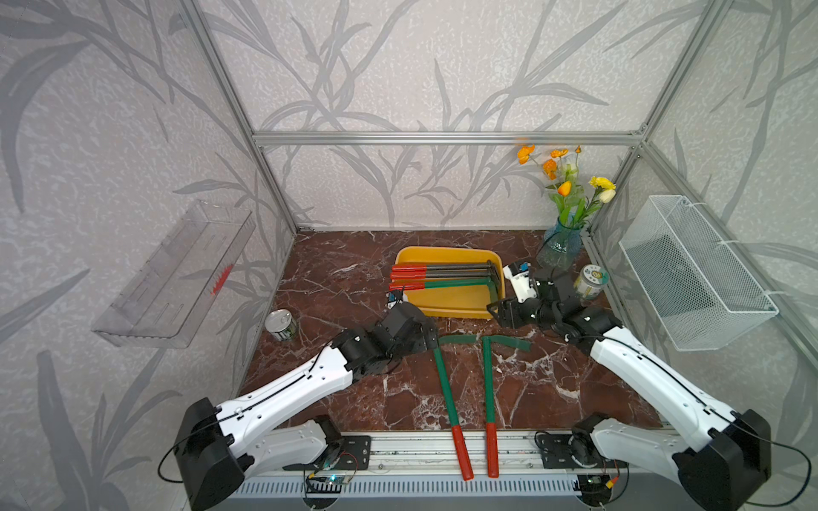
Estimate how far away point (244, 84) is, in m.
0.856
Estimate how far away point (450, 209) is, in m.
1.213
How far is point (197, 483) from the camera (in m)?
0.391
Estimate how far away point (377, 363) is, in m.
0.538
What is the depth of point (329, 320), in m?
0.986
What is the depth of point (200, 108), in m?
0.777
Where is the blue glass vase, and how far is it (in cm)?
(560, 247), 101.9 cm
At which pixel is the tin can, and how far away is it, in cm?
(280, 322), 91.9 cm
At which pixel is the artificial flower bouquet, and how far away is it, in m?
(574, 205), 0.966 m
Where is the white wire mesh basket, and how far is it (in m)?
(711, 306), 0.614 m
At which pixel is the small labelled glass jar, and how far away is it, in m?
(589, 282), 0.976 m
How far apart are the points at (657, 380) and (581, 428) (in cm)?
27.3
